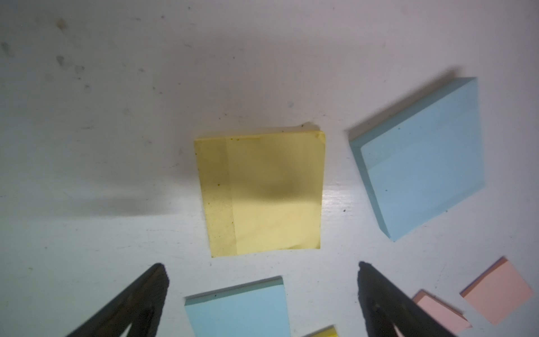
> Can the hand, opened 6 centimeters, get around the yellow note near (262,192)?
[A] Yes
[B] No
[B] No
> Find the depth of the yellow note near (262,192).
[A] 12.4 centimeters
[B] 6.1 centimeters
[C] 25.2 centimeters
[A] 12.4 centimeters
